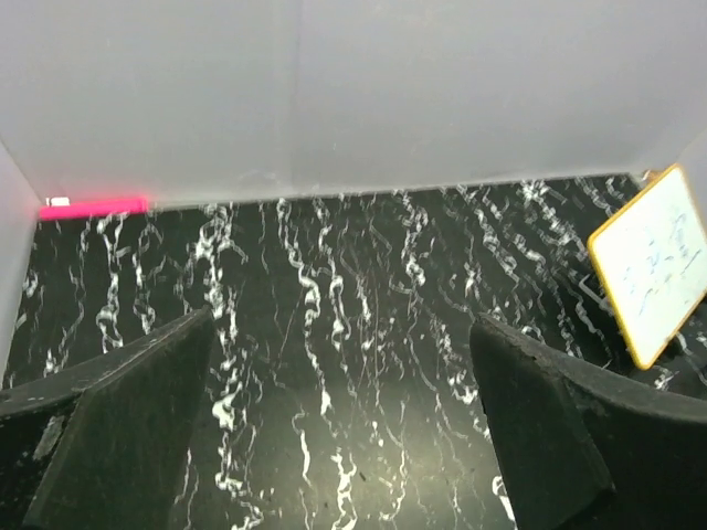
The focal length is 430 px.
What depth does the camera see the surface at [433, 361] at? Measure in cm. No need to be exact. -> 60 cm
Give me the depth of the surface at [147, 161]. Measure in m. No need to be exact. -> 0.66 m
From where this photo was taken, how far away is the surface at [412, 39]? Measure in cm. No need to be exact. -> 58 cm
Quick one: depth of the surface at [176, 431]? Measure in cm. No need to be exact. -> 12 cm
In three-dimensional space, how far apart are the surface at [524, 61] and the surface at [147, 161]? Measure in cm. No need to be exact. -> 59 cm
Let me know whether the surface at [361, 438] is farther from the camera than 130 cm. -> no
